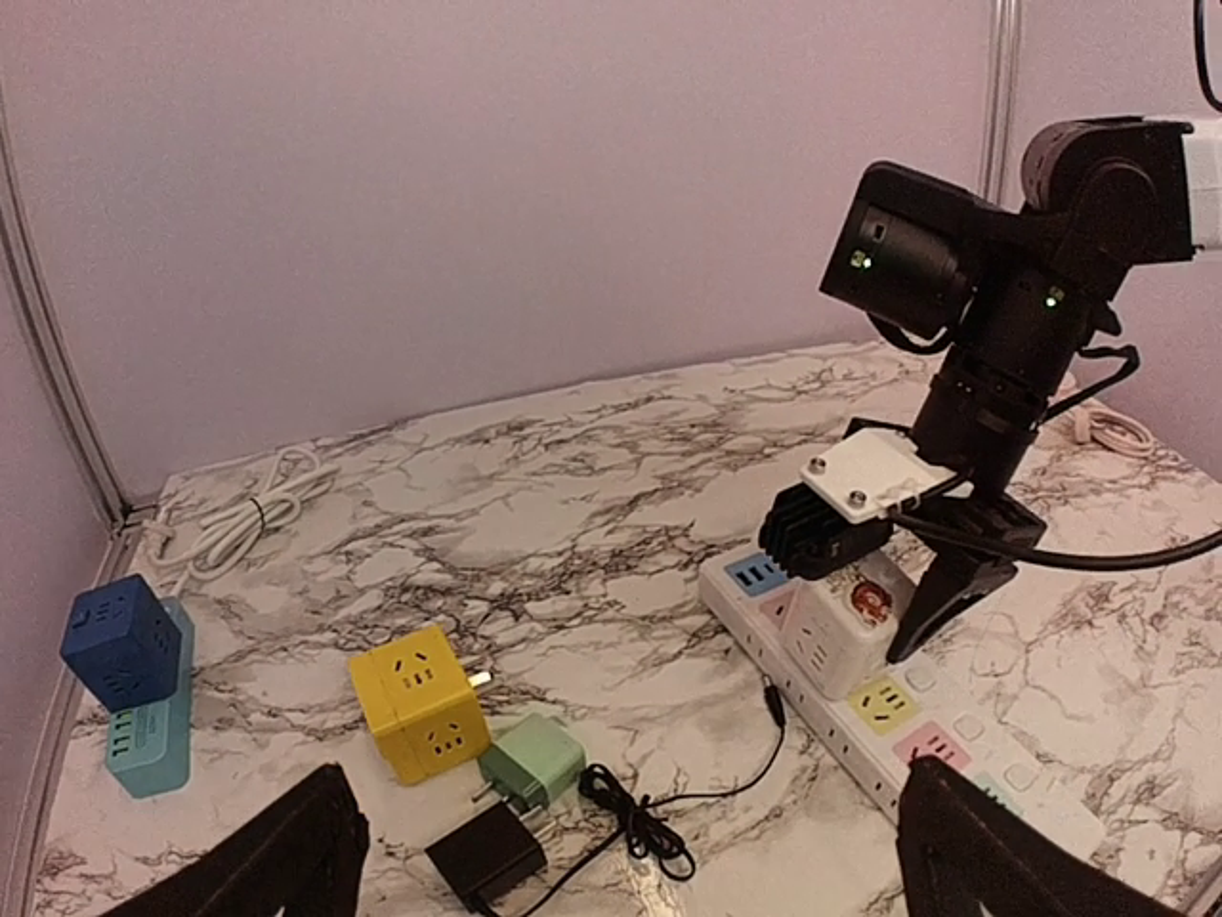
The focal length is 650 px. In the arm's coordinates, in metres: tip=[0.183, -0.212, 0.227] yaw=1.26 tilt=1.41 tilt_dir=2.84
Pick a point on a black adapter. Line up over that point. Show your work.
Black adapter: at (485, 858)
Spot straight below the gripper: below the image
Gap right in the image ≈ -0.075 m
Gap up in the image ≈ 0.069 m
Image right, in the arm's axes = (cos(yaw), sin(yaw)) = (cos(1.26), sin(1.26)) = (0.306, 0.952)
Image up, in the arm's axes = (-sin(yaw), cos(yaw)) = (-0.952, 0.306)
Move = gap right × image right + gap up × image up = -0.075 × (0.306, 0.952) + 0.069 × (-0.952, 0.306) = (-0.089, -0.050) m
Goal = tip + move = (0.183, -0.212) + (-0.089, -0.050) = (0.094, -0.262) m
Length of the move = √((-0.089)² + (-0.050)²) = 0.102 m
Already lined up (within 0.02 m)? 0.102 ≥ 0.02, so no
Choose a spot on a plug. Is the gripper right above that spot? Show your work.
Plug: at (537, 759)
Spot straight below the gripper: below the image
Gap right in the image ≈ -0.054 m
Gap up in the image ≈ 0.129 m
Image right, in the arm's axes = (cos(yaw), sin(yaw)) = (cos(1.26), sin(1.26)) = (0.306, 0.952)
Image up, in the arm's axes = (-sin(yaw), cos(yaw)) = (-0.952, 0.306)
Move = gap right × image right + gap up × image up = -0.054 × (0.306, 0.952) + 0.129 × (-0.952, 0.306) = (-0.139, -0.012) m
Goal = tip + move = (0.183, -0.212) + (-0.139, -0.012) = (0.044, -0.224) m
Length of the move = √((-0.139)² + (-0.012)²) = 0.140 m
Lined up (within 0.02 m)? 0.140 ≥ 0.02, so no
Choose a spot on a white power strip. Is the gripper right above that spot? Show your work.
White power strip: at (905, 715)
Spot straight below the gripper: below the image
Gap right in the image ≈ 0.145 m
Gap up in the image ≈ 0.139 m
Image right, in the arm's axes = (cos(yaw), sin(yaw)) = (cos(1.26), sin(1.26)) = (0.306, 0.952)
Image up, in the arm's axes = (-sin(yaw), cos(yaw)) = (-0.952, 0.306)
Move = gap right × image right + gap up × image up = 0.145 × (0.306, 0.952) + 0.139 × (-0.952, 0.306) = (-0.088, 0.181) m
Goal = tip + move = (0.183, -0.212) + (-0.088, 0.181) = (0.095, -0.031) m
Length of the move = √((-0.088)² + 0.181²) = 0.201 m
Lined up (within 0.02 m)? 0.201 ≥ 0.02, so no
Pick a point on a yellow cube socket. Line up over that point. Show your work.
Yellow cube socket: at (417, 698)
Spot straight below the gripper: below the image
Gap right in the image ≈ -0.114 m
Gap up in the image ≈ 0.142 m
Image right, in the arm's axes = (cos(yaw), sin(yaw)) = (cos(1.26), sin(1.26)) = (0.306, 0.952)
Image up, in the arm's axes = (-sin(yaw), cos(yaw)) = (-0.952, 0.306)
Move = gap right × image right + gap up × image up = -0.114 × (0.306, 0.952) + 0.142 × (-0.952, 0.306) = (-0.170, -0.065) m
Goal = tip + move = (0.183, -0.212) + (-0.170, -0.065) = (0.013, -0.277) m
Length of the move = √((-0.170)² + (-0.065)²) = 0.182 m
Already lined up (within 0.02 m)? 0.182 ≥ 0.02, so no
